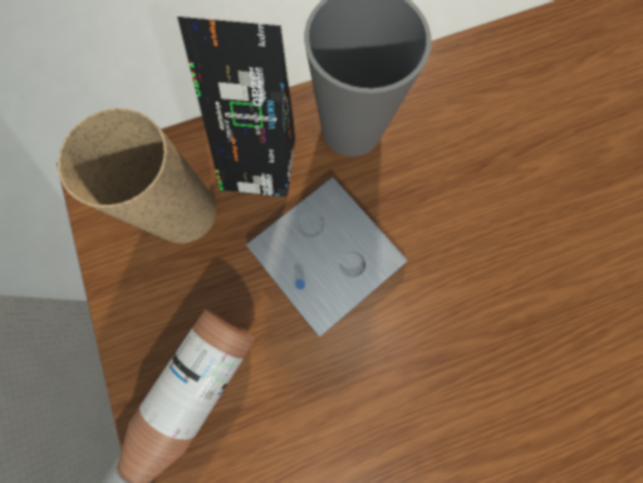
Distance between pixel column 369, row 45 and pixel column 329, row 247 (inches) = 6
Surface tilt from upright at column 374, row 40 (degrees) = 7
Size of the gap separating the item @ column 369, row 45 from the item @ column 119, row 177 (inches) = 4
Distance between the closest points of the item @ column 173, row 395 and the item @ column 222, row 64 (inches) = 4
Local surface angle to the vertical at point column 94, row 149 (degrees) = 1
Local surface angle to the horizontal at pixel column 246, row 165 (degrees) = 64
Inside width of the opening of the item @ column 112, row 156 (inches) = 2
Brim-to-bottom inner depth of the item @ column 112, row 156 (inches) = 4
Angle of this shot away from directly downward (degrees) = 13
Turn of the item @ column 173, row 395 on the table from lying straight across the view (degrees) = 59
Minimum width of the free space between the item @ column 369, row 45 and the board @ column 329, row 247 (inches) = 1
